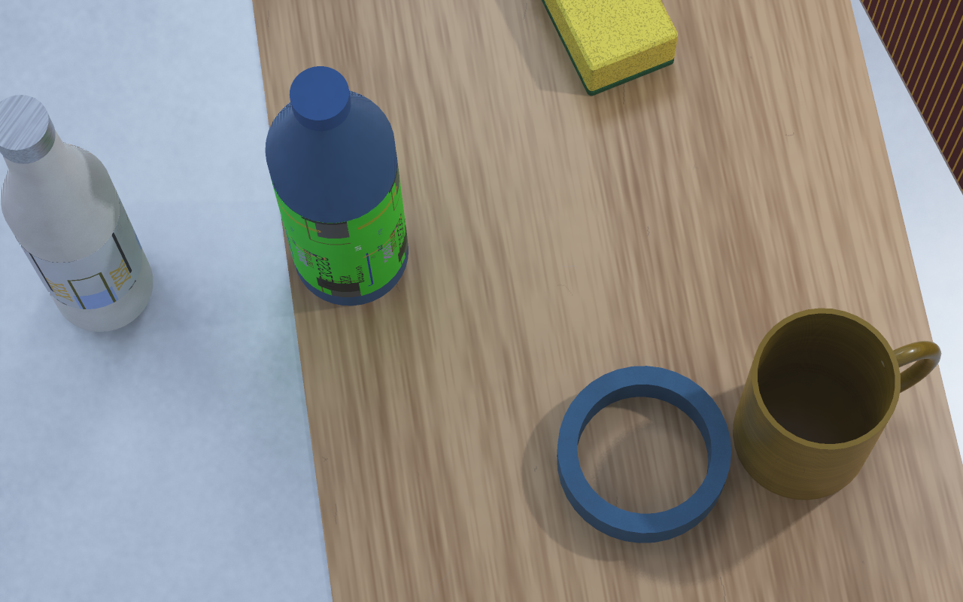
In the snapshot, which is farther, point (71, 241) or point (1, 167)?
point (1, 167)

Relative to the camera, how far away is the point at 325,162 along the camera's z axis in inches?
43.20

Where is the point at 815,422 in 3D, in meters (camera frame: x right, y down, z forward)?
(0.193, 0.070, 1.230)

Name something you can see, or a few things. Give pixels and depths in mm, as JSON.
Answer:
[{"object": "mug", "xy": [821, 400], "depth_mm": 1234}]

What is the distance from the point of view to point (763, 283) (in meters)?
1.263

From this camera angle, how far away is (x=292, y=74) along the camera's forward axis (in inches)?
51.76

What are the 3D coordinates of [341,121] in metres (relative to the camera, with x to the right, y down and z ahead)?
(-0.071, -0.090, 1.074)

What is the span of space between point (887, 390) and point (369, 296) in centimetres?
30.7

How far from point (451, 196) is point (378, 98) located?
7.9 cm

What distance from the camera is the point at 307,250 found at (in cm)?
119.2

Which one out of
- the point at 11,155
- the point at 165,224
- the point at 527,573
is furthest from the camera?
the point at 165,224

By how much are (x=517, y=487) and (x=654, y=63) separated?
0.909 feet

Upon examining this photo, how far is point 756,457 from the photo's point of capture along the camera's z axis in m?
1.188

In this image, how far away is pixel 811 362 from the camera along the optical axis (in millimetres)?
1223

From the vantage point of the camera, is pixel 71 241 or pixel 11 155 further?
pixel 71 241

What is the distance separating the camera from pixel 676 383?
3.996 ft

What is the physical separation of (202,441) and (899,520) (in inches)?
15.89

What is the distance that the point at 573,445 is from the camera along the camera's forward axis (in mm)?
1206
